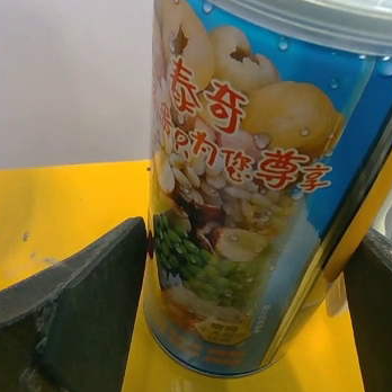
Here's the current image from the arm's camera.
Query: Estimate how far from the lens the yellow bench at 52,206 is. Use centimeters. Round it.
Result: 20
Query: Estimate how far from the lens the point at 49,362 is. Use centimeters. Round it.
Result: 8
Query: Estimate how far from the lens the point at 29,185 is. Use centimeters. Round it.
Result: 21
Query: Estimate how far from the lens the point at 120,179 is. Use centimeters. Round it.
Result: 22
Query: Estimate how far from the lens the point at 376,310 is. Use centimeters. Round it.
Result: 10
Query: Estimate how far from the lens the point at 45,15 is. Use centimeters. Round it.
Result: 36
